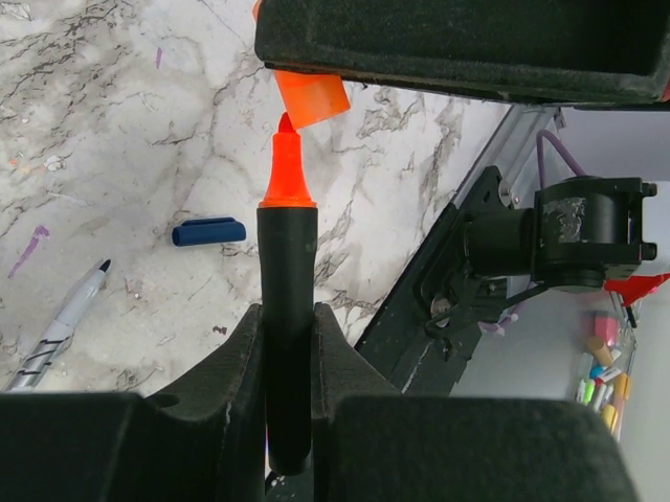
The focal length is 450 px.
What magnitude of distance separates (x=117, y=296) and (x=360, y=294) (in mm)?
181

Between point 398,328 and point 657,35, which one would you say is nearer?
point 657,35

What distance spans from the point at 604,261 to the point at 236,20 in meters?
0.306

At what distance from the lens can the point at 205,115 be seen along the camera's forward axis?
0.262 m

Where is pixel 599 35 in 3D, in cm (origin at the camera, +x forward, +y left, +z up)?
(9.2, -5.3, 4.3)

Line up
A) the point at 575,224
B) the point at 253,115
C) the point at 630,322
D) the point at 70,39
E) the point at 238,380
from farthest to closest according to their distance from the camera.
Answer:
the point at 630,322
the point at 575,224
the point at 253,115
the point at 70,39
the point at 238,380

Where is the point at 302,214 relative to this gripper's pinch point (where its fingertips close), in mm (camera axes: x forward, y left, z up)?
(-31, -6, 30)

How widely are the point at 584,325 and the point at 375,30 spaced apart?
0.713 metres

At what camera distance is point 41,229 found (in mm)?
199

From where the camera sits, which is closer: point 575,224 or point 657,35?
point 657,35

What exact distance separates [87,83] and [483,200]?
0.382 metres

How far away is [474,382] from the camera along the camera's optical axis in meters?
0.457

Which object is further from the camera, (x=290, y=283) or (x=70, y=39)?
(x=70, y=39)

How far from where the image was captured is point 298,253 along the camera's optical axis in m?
0.118

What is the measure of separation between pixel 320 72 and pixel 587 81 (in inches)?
2.17

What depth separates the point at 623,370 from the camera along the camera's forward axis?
2.613 feet

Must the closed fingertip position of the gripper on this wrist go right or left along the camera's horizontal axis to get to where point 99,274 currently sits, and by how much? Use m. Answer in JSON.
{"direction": "left", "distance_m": 0.098}

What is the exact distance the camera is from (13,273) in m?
0.190

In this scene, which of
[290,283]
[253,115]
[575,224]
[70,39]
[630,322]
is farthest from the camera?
[630,322]

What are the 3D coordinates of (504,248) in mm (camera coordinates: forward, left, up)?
(410, -150, 2)

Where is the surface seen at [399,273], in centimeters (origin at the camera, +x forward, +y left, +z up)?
(38.5, -5.4, -1.9)

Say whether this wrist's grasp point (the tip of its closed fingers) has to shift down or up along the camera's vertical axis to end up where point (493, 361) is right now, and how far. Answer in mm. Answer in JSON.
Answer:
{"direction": "down", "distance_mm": 96}

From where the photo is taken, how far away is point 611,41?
0.091 metres

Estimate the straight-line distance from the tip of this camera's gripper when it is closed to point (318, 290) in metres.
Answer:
0.170

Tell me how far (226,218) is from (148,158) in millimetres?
53

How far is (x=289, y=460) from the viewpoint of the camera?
12.3 cm

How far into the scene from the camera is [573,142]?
663mm
